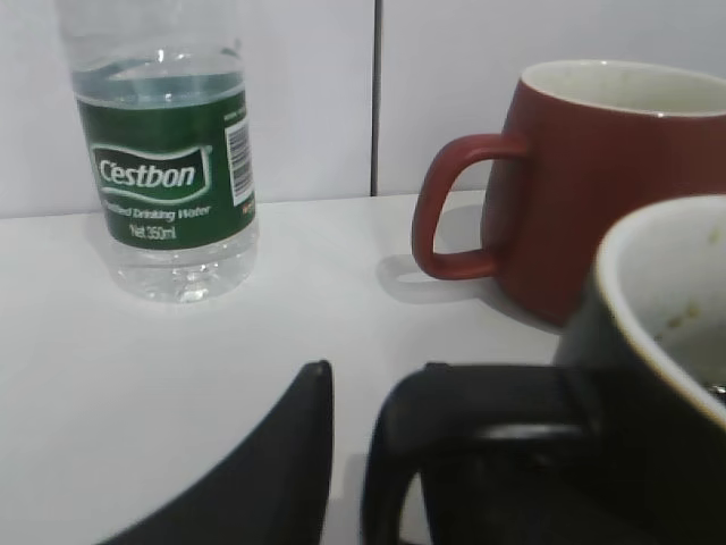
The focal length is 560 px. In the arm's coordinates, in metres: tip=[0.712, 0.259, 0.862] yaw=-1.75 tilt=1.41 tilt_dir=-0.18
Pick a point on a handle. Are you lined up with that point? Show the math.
Handle: at (454, 438)
Going straight down, the gripper lands at: (371, 535)
Error right in the image ≈ 0.010 m
Error up in the image ≈ -0.030 m, after correcting for the viewing angle (in raw pixels, the point is above the landing spot)
Image right, in the arm's axes = (cos(yaw), sin(yaw)) = (cos(-1.75), sin(-1.75)) = (-0.178, -0.984)
Image up, in the arm's axes = (-sin(yaw), cos(yaw)) = (0.984, -0.178)
Move = error right × image right + error up × image up = 0.010 × (-0.178, -0.984) + (-0.030) × (0.984, -0.178) = (-0.031, -0.005) m
Goal = tip + move = (0.712, 0.259) + (-0.031, -0.005) = (0.681, 0.254) m
Distance to move = √((-0.031)² + (-0.005)²) = 0.031 m
Lined up (within 0.02 m)? 0.031 ≥ 0.02, so no
